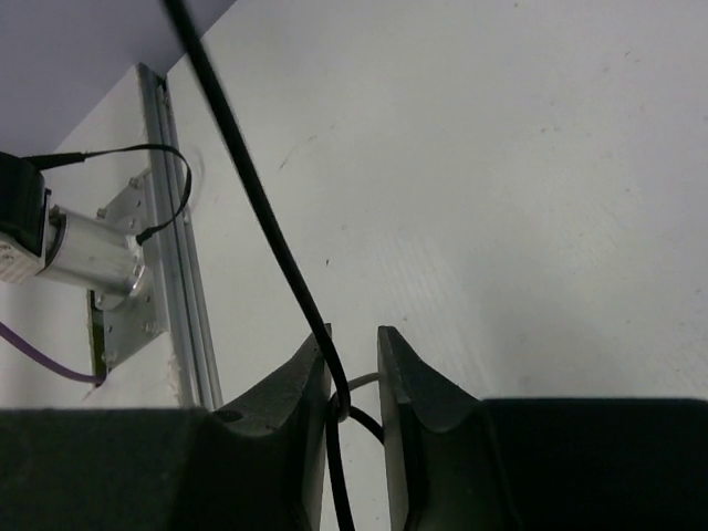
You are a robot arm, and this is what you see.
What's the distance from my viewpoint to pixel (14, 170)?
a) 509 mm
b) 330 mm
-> b)
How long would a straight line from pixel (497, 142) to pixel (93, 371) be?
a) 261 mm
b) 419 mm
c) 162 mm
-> b)
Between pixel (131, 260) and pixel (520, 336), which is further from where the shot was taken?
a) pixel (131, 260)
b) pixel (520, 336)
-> a)
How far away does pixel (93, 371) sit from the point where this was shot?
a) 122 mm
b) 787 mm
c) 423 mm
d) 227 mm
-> c)
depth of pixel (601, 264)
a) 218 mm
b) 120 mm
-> a)
